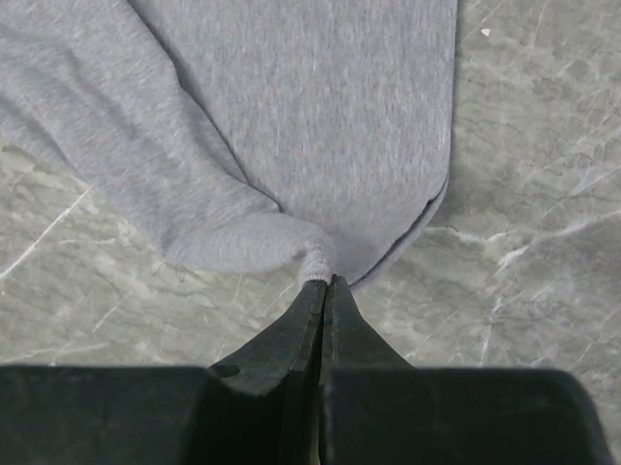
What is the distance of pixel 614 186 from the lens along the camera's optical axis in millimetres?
261

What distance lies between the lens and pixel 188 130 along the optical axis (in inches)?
11.60

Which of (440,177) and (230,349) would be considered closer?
(440,177)

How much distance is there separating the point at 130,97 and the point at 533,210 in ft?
0.873

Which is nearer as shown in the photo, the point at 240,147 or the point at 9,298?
the point at 240,147

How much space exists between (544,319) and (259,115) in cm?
22.5

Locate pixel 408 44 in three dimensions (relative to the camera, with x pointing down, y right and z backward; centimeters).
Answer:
(-11.4, 5.9, -27.2)

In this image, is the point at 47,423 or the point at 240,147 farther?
the point at 240,147

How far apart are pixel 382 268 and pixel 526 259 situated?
9.1 cm

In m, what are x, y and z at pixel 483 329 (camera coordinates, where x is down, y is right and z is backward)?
(0.064, 0.113, -0.291)

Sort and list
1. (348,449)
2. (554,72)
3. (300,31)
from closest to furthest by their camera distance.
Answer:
(348,449)
(554,72)
(300,31)

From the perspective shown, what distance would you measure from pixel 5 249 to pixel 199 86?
0.199 m

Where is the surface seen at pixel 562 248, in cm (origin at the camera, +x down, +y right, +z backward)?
(1.0, 15.7, -27.3)

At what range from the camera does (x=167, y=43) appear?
0.300 metres

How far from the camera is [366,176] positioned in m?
0.286

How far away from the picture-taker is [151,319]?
0.341 meters

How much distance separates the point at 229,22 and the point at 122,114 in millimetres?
91

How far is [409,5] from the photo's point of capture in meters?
0.268

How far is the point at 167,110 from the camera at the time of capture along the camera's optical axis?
0.296 metres

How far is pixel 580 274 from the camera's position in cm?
27.3

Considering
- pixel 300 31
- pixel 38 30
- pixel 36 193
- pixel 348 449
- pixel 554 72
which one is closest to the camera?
pixel 348 449

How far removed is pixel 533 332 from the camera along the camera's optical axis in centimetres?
28.5

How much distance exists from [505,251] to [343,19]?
0.176 metres
